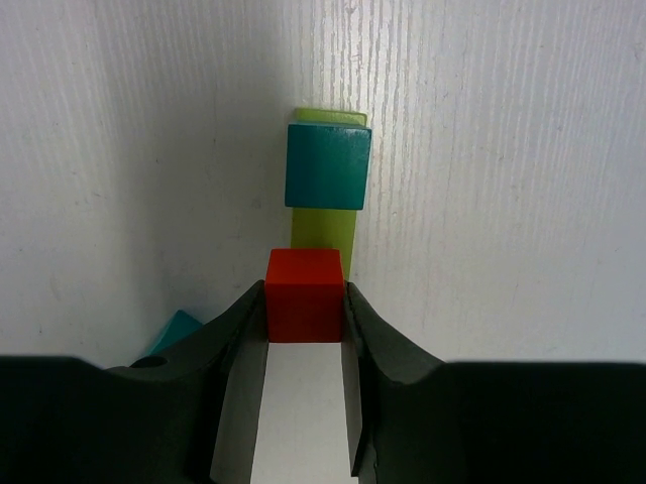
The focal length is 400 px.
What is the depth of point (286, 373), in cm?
20.6
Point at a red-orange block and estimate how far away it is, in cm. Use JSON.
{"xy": [304, 282], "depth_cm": 12.9}
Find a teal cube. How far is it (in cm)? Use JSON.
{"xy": [328, 155], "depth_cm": 11.9}
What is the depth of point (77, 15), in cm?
14.2
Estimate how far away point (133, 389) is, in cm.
4.4
